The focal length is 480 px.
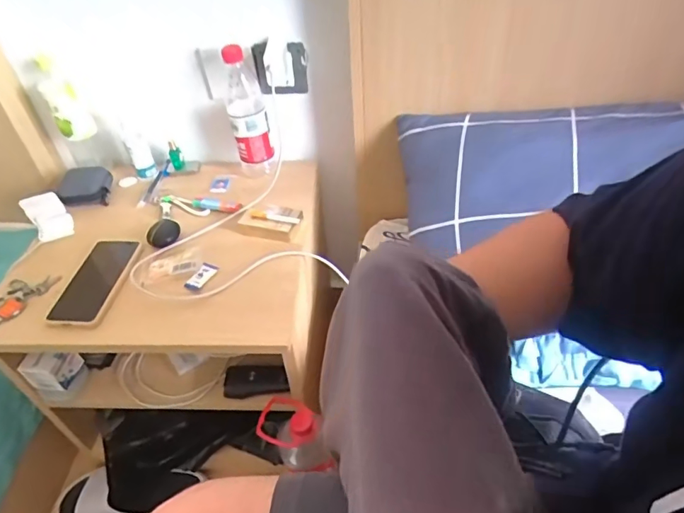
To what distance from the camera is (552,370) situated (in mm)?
629

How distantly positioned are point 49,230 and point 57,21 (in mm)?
527

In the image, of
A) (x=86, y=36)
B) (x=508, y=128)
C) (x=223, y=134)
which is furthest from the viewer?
(x=86, y=36)

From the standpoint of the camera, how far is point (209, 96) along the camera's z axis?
2.769 feet

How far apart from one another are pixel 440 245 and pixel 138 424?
68.5 centimetres

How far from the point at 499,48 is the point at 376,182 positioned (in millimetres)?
305

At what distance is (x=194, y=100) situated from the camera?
34.90 inches

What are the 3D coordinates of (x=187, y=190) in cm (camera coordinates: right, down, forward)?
(-27.4, -11.6, 84.8)

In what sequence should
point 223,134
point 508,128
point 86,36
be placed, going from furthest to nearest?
point 86,36, point 223,134, point 508,128

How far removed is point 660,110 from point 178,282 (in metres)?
0.735

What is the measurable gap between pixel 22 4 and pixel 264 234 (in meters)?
0.778

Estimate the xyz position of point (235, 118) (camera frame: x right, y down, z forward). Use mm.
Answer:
(-175, -227, 791)

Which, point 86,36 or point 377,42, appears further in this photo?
point 86,36

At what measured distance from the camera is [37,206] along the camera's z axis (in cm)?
75.7

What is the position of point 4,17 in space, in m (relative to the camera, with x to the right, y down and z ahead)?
(-0.721, -0.511, 1.024)

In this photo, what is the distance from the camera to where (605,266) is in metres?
0.287

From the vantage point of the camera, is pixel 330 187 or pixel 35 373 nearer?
pixel 35 373

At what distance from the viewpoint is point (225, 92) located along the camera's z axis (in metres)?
0.822

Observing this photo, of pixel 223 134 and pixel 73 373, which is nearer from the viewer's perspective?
pixel 73 373

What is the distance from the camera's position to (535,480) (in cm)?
43.5

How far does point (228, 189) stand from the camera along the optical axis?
0.856m

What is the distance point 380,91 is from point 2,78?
0.652 m

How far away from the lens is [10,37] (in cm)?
106.1
